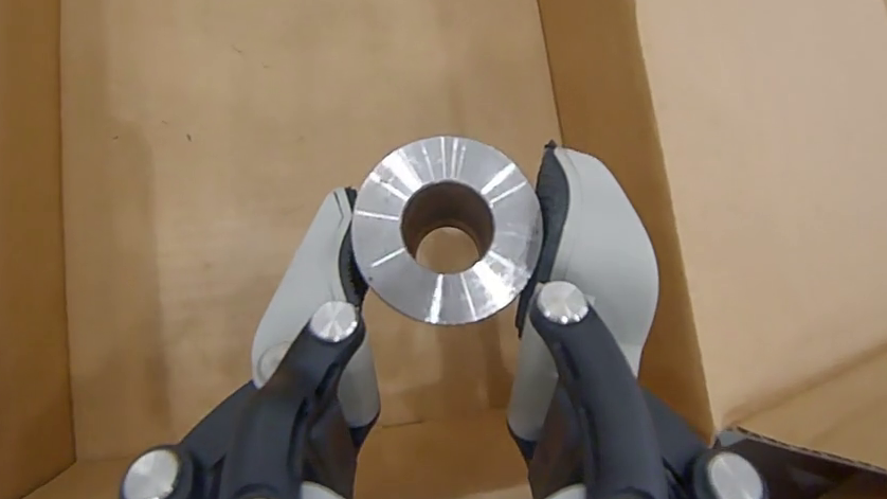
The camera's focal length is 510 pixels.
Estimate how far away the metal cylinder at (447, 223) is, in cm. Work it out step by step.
Real size ≈ 4.0 cm
Opposite edges: (422, 320), (470, 140)
Apparent size = √((470 − 422)² + (320 − 140)²) = 186 px
Depth = focal length × real size ÷ apparent size = 510 × 4.0 ÷ 186 = 11.0 cm
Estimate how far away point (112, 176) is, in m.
0.194
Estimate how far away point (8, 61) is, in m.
0.170
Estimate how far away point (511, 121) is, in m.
0.212
